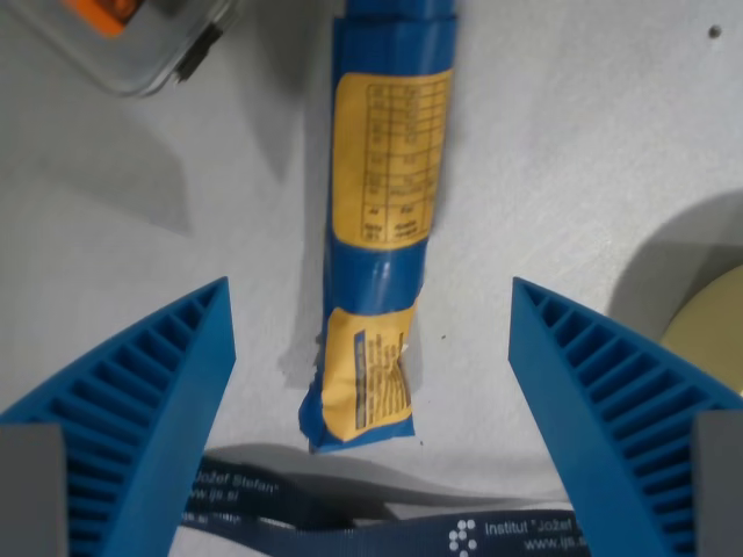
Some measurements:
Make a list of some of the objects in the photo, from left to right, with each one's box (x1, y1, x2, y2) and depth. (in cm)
- clear plastic box: [9, 0, 238, 96], 19.2 cm
- dark blue lanyard: [182, 458, 590, 557], 26.6 cm
- blue plastic tube package: [300, 0, 456, 450], 18.2 cm
- yellow round object: [662, 266, 743, 395], 23.7 cm

